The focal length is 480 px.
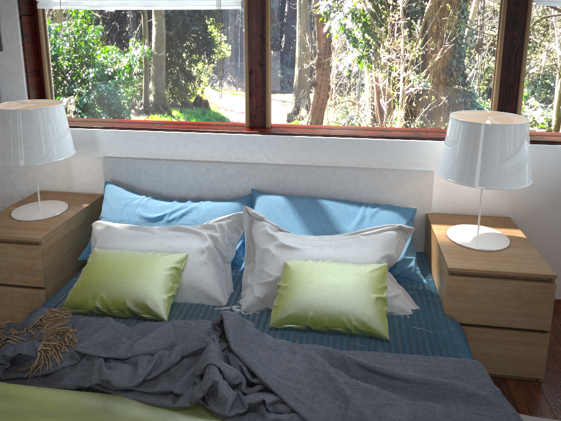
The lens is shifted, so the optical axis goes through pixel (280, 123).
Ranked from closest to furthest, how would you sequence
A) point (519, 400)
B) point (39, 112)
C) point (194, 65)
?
point (519, 400) < point (39, 112) < point (194, 65)

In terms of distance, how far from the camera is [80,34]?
2845mm

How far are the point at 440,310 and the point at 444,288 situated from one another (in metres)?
0.10

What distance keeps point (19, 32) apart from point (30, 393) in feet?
6.55

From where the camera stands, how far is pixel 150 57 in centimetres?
281

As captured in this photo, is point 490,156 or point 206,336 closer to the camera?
point 206,336

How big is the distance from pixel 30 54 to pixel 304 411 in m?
2.47

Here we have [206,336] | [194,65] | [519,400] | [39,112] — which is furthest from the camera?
[194,65]

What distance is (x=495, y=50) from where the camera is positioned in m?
2.52

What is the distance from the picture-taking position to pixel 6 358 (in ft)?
5.50

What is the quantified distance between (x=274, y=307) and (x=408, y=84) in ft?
4.53

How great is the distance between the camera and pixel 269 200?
8.34 ft

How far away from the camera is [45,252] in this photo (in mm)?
2311

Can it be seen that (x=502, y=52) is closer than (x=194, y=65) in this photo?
Yes

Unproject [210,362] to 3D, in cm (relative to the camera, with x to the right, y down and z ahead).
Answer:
(-21, 72, 144)

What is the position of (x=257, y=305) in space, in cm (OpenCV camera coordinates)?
(-10, 77, 204)

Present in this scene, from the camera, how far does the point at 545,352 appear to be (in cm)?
201

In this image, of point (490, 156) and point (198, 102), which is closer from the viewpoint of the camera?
point (490, 156)

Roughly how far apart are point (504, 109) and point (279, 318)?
1624 mm

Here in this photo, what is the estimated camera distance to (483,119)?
2328 millimetres

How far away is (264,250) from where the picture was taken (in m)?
2.16

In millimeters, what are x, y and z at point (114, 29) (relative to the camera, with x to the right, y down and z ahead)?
(-973, -554, 2806)

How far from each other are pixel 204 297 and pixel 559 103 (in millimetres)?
2058
